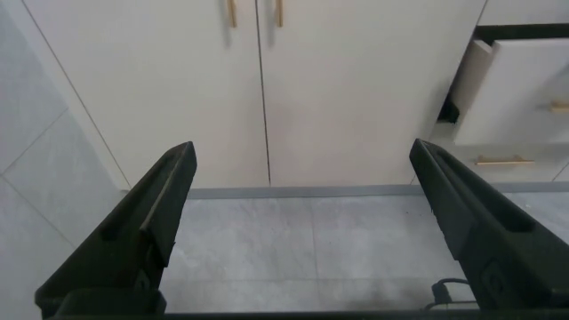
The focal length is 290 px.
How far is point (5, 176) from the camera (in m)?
0.48
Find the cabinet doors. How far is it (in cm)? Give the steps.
Position in the image: (338, 89)
Edge pixels: (264, 92), (445, 92)
Size in pixels = 445 - 264 = 181 px
Physical size ≈ 41.0 cm
Depth = focal length * physical size / size in pixels = 290 * 41.0 / 181 = 65.7 cm
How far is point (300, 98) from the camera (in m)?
0.65
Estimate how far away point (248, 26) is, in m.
0.53
